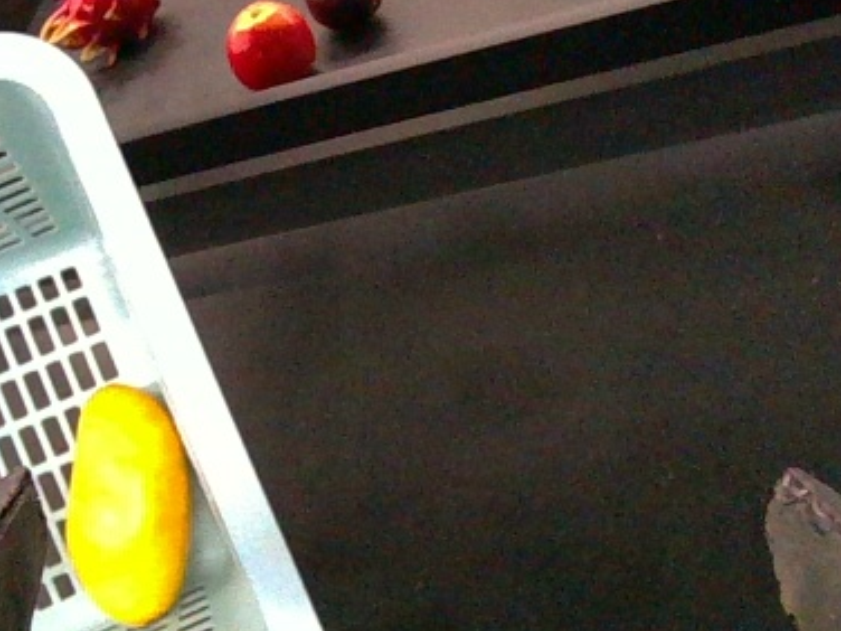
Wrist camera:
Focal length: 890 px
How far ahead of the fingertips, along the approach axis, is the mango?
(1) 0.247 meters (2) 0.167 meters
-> 1
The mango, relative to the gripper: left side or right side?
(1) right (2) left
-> 2
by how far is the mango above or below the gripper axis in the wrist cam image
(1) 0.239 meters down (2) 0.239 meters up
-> 1
